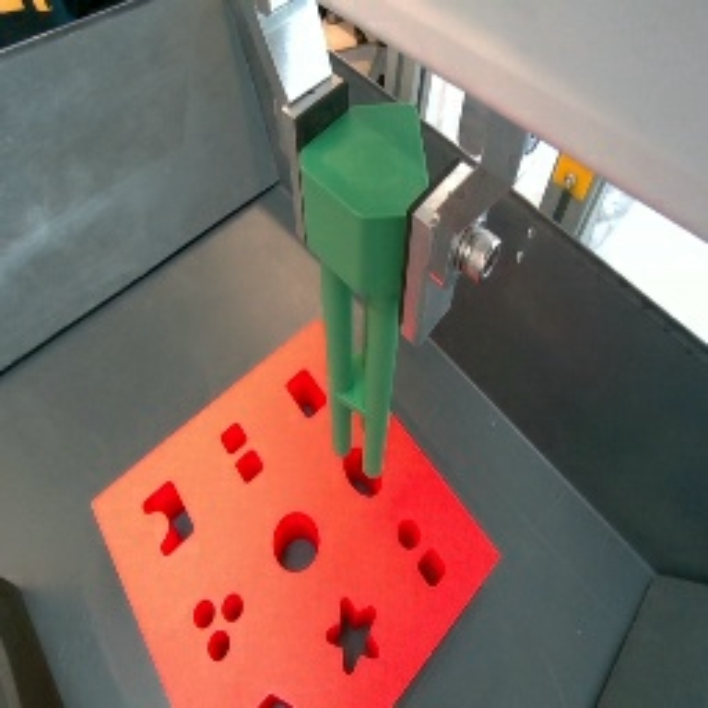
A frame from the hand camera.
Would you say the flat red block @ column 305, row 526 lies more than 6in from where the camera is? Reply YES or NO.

YES.

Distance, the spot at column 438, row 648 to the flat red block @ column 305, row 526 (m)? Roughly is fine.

0.13

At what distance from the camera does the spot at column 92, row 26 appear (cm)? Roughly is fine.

46

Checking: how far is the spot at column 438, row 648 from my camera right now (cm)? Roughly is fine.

35

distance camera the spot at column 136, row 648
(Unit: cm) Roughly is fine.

34

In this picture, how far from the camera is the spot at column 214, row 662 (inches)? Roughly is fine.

11

